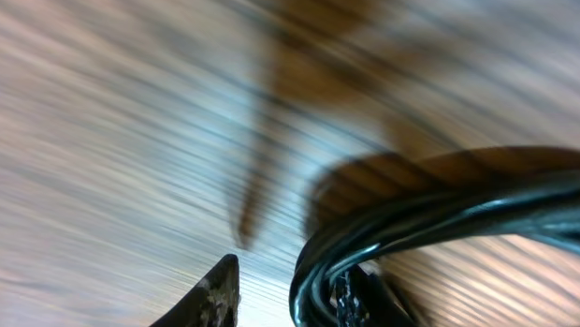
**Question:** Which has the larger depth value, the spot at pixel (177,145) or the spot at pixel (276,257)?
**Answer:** The spot at pixel (276,257), I'd say.

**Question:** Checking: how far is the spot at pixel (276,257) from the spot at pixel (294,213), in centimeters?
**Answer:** roughly 2.4 centimetres

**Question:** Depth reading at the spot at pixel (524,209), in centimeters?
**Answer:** Looks like 6.7 centimetres.

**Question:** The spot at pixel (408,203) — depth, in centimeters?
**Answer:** The depth is 7.4 centimetres.

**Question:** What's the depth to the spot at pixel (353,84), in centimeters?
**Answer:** 6.0 centimetres.

